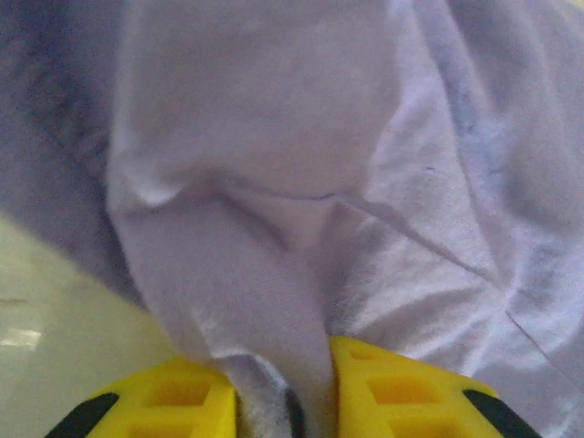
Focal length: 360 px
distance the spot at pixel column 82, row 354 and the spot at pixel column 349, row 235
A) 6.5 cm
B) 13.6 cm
A
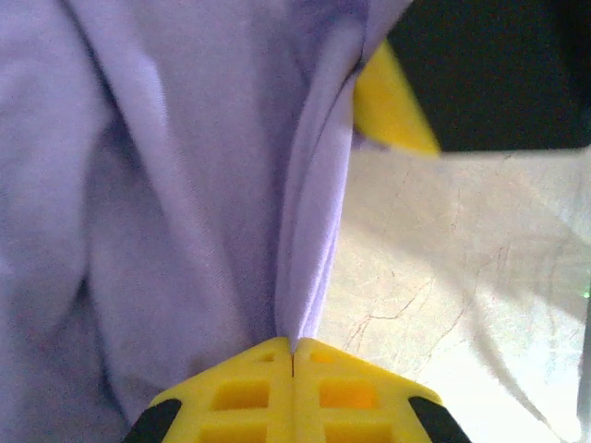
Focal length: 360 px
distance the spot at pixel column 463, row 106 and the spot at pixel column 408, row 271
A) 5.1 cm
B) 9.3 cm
B
